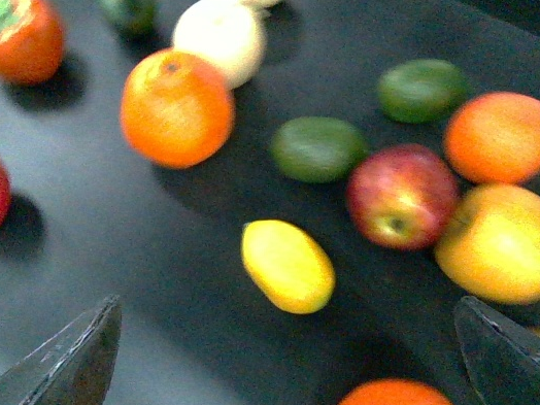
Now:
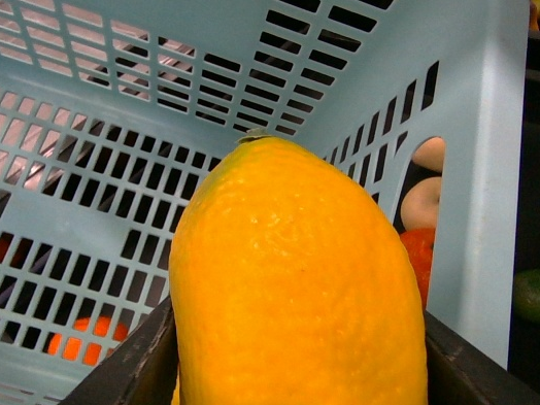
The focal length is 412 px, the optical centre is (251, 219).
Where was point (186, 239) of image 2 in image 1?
moved
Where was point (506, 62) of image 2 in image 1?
out of view
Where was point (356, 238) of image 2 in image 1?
moved
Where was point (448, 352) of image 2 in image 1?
on the gripper
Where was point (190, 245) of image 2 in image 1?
moved
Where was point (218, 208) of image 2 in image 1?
moved
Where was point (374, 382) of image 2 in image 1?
moved
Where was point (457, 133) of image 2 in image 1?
out of view
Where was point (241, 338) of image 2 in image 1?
moved
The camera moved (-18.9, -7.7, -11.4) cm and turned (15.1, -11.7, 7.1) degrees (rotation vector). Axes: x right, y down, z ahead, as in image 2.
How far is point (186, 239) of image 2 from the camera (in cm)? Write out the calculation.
Match in image 1: it moved, so can't triangulate
Depth ≈ 7.9 cm
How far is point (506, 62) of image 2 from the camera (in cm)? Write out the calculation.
Match in image 1: out of view, so can't triangulate
Depth ≈ 15.3 cm
